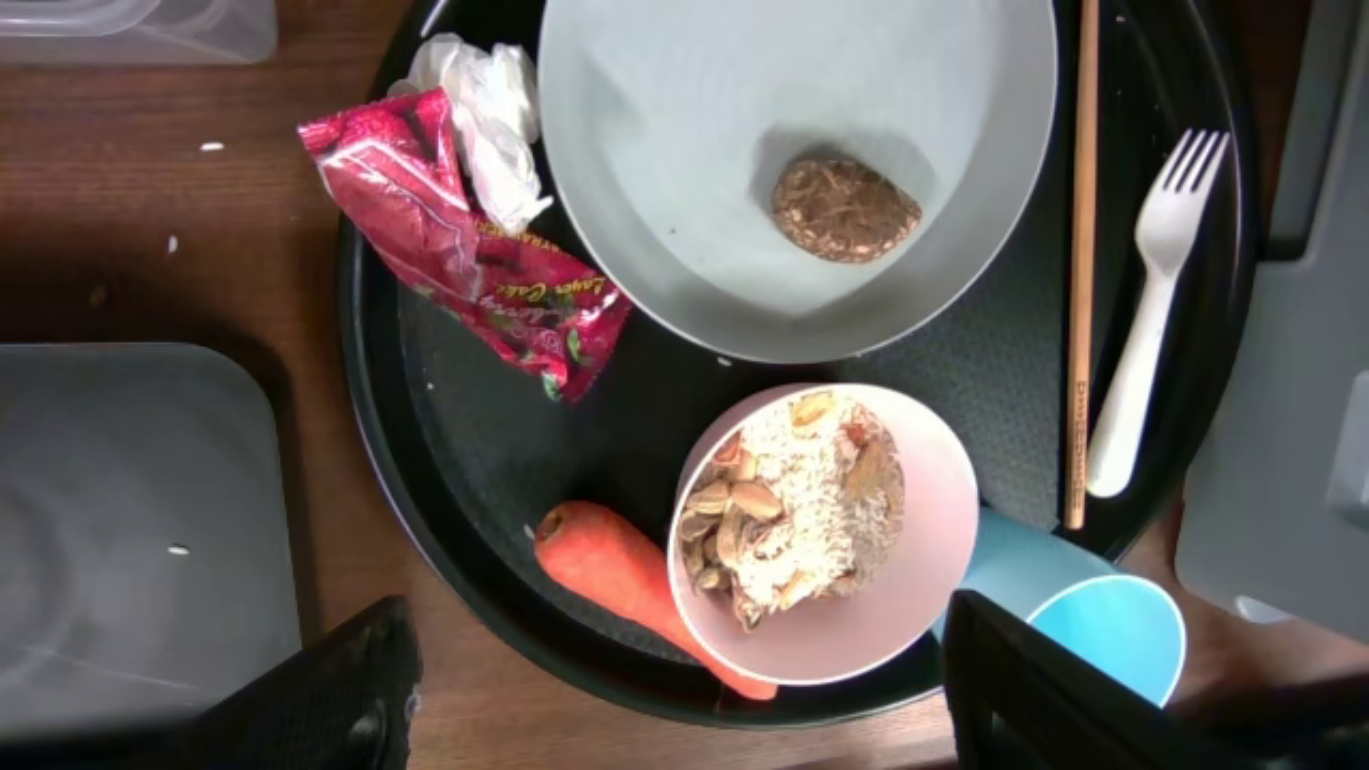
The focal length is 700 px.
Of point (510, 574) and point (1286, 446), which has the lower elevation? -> Point (510, 574) is lower.
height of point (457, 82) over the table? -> Its height is 4.2 cm.
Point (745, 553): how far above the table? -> It's 3.7 cm up.
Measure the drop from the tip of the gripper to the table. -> I'd estimate 18.3 cm.
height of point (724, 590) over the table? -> Its height is 2.3 cm.
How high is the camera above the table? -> It's 26.5 cm up.
